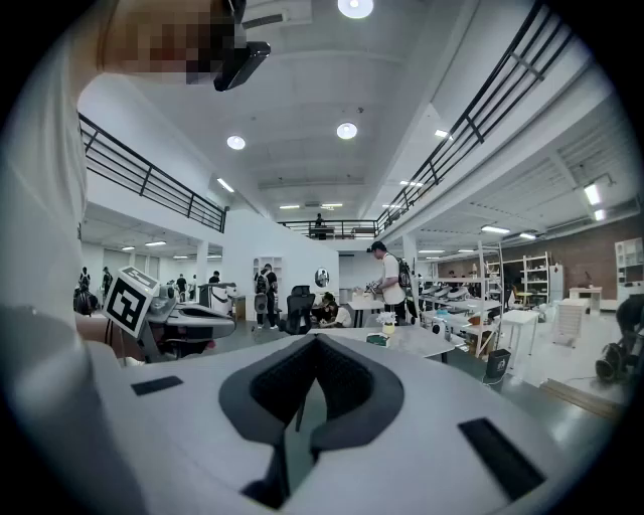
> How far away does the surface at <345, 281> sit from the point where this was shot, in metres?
7.01
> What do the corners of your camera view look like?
Dark and rounded off
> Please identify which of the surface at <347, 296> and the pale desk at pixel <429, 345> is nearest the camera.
pale desk at pixel <429, 345>
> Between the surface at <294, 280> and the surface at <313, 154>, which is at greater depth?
surface at <313, 154>
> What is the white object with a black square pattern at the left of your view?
A cube with a printed marker
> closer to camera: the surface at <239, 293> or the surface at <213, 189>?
surface at <239, 293>
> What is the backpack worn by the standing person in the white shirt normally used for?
It is used for carrying belongings on someone's back.
